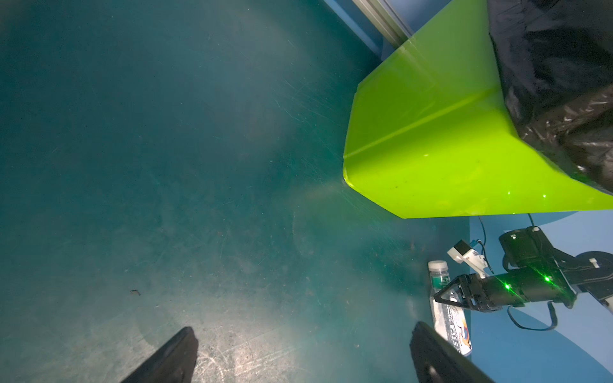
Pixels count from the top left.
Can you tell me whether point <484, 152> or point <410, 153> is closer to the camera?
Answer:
Point <484, 152>.
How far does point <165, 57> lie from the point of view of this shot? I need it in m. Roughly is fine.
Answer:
Around 0.25 metres.
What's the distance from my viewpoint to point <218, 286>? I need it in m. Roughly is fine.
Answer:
Around 0.26 metres.
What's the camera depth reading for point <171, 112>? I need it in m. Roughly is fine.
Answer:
Around 0.25 metres.
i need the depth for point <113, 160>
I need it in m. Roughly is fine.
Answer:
Around 0.22 metres.
